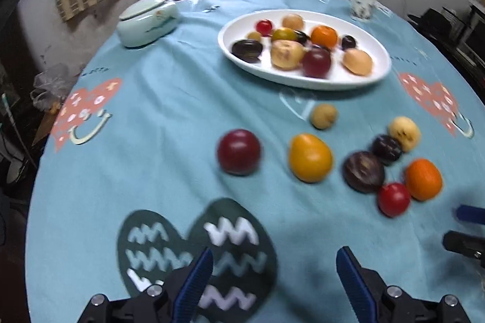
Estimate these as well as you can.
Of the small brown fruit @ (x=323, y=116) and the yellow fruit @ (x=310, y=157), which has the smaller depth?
yellow fruit
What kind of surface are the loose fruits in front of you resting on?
A light blue patterned cloth
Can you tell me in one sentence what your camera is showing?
Several round fruits in red, orange, brown and dark purple are on a patterned cloth, with more of them in a white dish behind and my gripper fingers at the bottom edge.
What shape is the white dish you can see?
Oval
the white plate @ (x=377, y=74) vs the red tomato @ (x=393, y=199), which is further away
white plate
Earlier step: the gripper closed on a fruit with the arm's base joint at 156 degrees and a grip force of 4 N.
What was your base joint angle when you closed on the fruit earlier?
156 degrees
